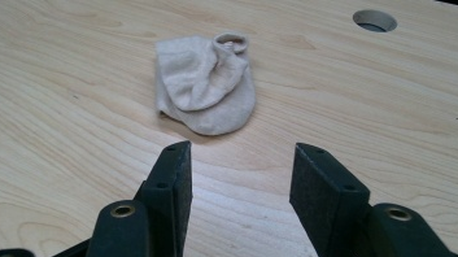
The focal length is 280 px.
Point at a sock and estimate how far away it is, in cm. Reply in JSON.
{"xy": [204, 85], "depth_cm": 21.9}
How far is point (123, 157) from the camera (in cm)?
21.6
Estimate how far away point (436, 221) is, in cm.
18.4
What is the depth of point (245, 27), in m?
0.319
